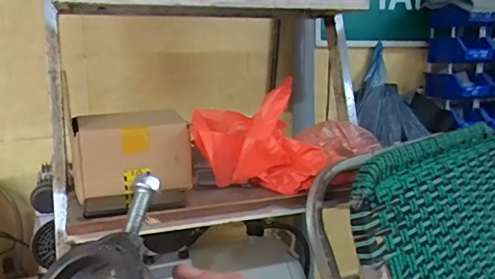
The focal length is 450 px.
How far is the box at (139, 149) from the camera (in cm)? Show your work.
Opposite edges: (72, 156), (191, 156)
True size ~ 21.3 cm
Apparent size = 191 - 72 = 119 px
Distance from the camera = focal length * true size / apparent size = 450 * 21.3 / 119 = 80.5 cm
